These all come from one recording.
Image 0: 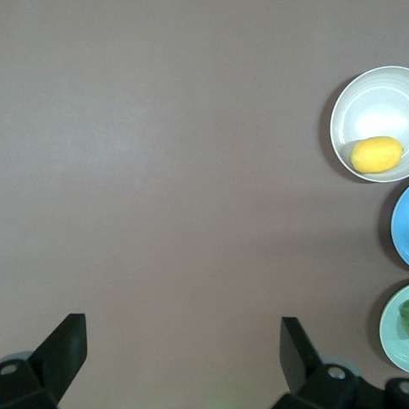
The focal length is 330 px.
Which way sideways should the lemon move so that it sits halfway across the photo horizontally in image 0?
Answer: left
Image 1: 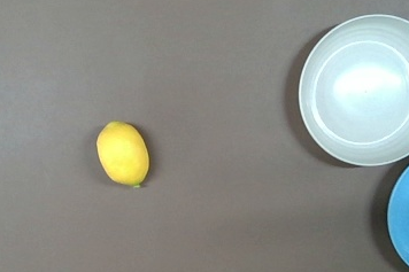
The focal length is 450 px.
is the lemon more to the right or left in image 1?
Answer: left
